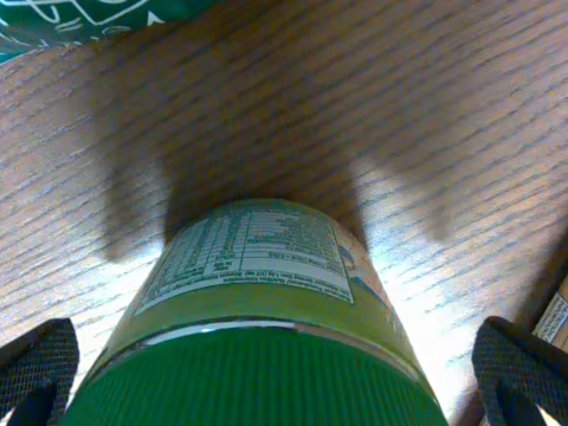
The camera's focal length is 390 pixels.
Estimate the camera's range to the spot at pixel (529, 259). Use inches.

Roughly 4.7 inches

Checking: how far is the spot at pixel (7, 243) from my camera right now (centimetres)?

Roughly 11.6 centimetres

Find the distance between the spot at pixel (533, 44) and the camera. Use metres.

Roughly 0.099 metres

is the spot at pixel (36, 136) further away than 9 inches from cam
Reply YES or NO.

NO

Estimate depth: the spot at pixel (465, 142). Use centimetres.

Roughly 10.7 centimetres

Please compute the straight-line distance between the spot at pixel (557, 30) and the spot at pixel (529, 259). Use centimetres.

Roughly 6.6 centimetres

